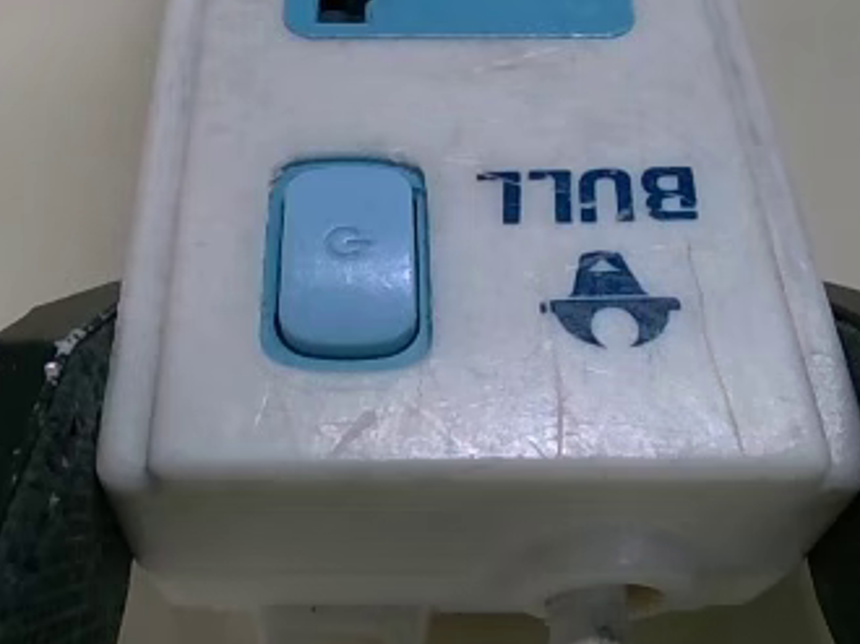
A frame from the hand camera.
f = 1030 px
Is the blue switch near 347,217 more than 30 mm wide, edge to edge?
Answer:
No.
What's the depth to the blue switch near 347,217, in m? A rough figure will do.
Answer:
The camera is 0.08 m from the blue switch near 347,217.
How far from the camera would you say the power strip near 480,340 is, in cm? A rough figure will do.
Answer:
Somewhere near 8 cm.
